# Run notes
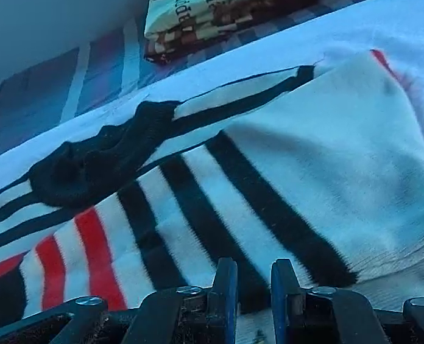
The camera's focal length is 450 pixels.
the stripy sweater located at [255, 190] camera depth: 0.281 m
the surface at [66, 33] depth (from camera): 1.735 m
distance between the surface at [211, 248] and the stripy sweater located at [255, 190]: 0.048 m
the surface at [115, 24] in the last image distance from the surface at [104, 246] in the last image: 1.620 m
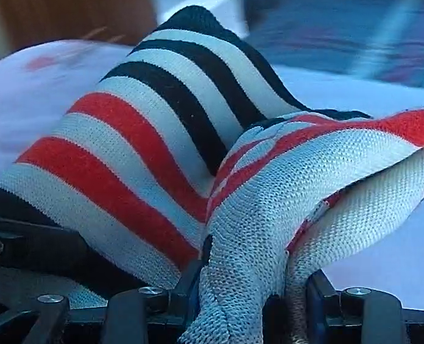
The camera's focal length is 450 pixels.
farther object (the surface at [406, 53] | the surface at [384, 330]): the surface at [406, 53]
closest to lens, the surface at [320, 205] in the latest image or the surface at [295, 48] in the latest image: the surface at [320, 205] in the latest image
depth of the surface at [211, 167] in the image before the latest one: 0.316 m
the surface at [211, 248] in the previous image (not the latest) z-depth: 0.260 m
